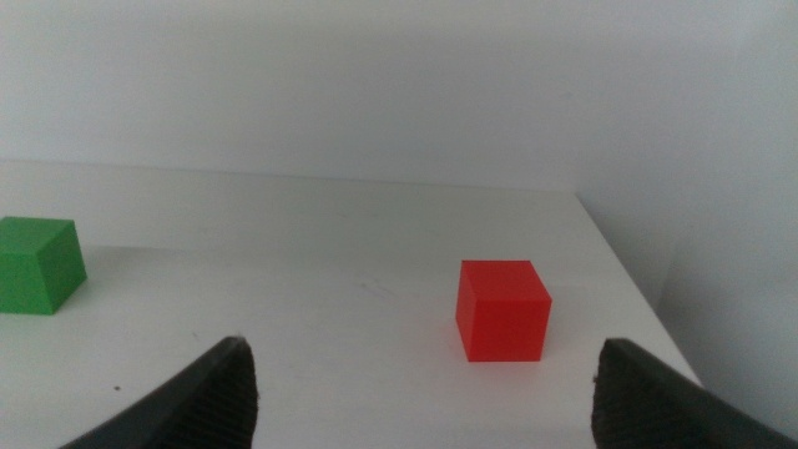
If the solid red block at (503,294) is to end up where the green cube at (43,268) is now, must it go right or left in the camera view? left
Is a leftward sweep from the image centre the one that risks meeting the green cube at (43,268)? yes
